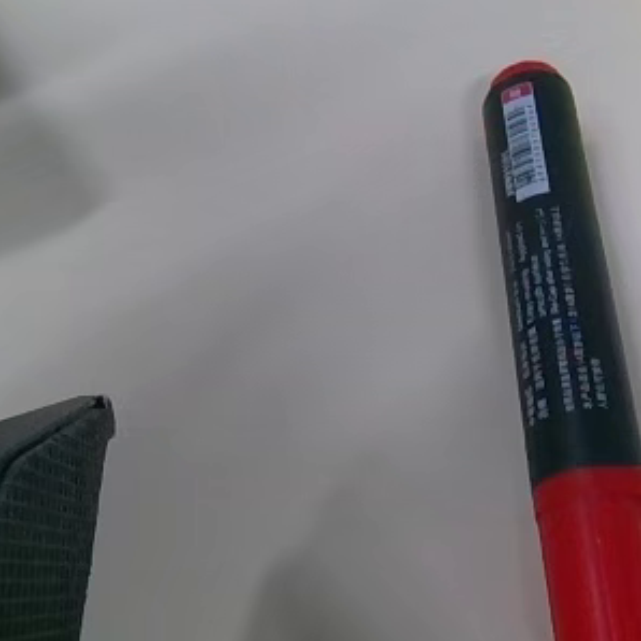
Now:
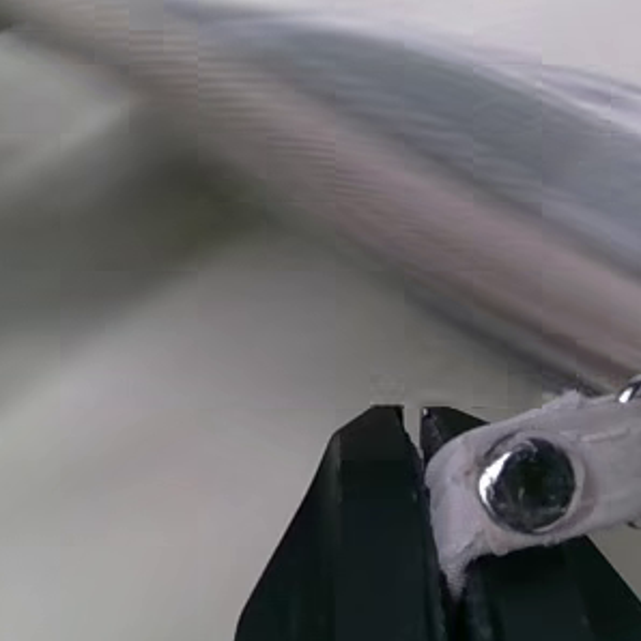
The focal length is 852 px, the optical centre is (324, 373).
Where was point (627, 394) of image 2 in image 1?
out of view
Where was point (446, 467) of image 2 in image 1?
out of view
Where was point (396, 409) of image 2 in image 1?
on the gripper
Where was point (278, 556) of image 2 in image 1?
on the gripper
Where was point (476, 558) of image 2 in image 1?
out of view
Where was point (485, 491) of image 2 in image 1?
out of view
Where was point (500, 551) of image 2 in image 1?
out of view
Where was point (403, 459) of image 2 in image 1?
on the gripper
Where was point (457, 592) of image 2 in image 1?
out of view
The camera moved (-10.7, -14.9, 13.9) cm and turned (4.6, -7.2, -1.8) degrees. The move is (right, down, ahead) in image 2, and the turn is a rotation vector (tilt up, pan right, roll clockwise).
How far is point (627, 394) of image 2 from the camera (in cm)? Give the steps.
Same point in image 1: out of view, so can't triangulate
Depth ≈ 7.8 cm
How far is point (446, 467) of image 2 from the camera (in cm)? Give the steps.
Same point in image 1: out of view, so can't triangulate
Depth ≈ 7.2 cm
